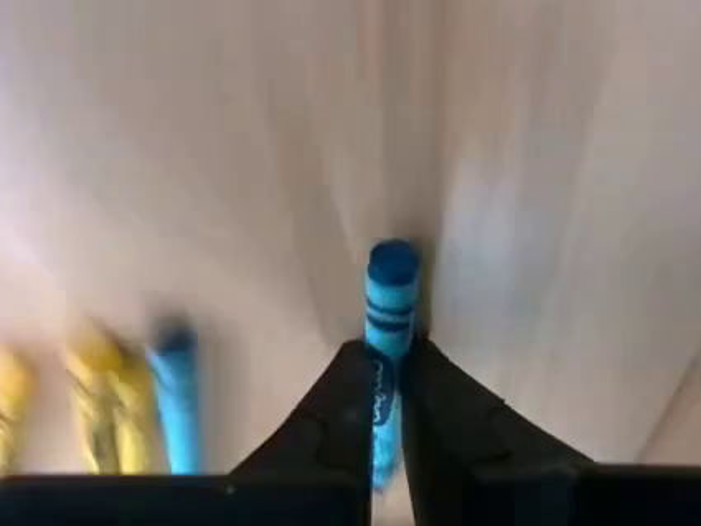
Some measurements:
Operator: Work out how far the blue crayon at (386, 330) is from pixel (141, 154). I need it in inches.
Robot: roughly 1.9 inches
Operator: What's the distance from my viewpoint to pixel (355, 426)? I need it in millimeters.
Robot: roughly 69 millimeters
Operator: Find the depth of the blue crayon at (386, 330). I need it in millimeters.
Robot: roughly 94 millimeters
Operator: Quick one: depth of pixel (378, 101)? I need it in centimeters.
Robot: roughly 7.0 centimeters
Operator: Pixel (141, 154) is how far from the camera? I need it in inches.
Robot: roughly 3.0 inches
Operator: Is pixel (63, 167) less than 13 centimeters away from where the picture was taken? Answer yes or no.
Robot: yes
